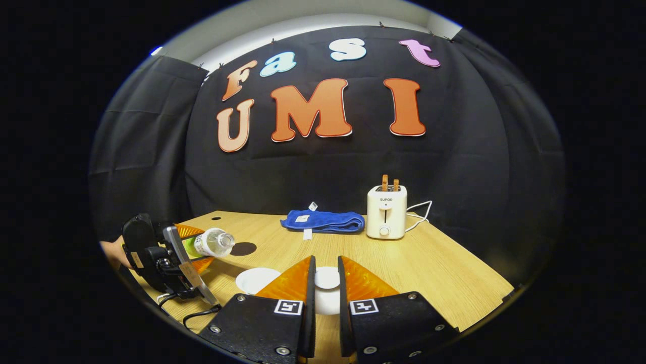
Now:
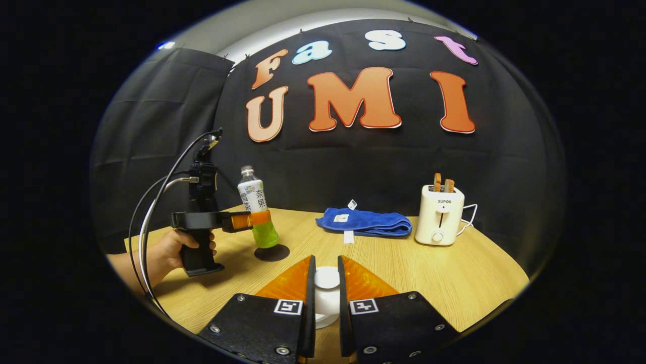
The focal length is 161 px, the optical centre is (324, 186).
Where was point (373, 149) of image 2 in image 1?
[328, 156]
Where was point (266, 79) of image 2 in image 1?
[235, 91]
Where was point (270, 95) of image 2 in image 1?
[238, 107]
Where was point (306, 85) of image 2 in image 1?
[270, 98]
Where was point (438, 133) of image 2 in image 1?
[389, 137]
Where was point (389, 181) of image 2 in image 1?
[343, 183]
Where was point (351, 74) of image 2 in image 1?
[309, 86]
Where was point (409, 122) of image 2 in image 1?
[360, 129]
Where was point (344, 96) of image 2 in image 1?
[302, 108]
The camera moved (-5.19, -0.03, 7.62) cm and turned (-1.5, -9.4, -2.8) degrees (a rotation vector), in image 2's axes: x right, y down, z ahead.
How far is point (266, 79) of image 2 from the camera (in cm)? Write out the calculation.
Match in image 1: (235, 91)
Lens distortion: too large to triangulate
Depth by eye ≈ 70.4 cm
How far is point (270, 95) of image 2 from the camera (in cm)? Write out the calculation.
Match in image 1: (238, 107)
Lens distortion: too large to triangulate
Depth by eye ≈ 69.5 cm
